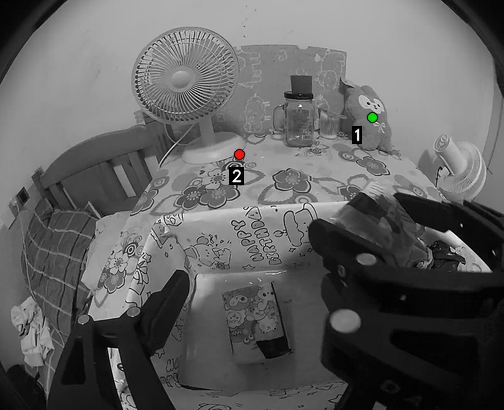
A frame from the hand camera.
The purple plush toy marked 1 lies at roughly 40.9 cm from the camera.
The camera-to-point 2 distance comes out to 46.0 cm.
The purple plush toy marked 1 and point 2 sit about 38.6 cm from each other.
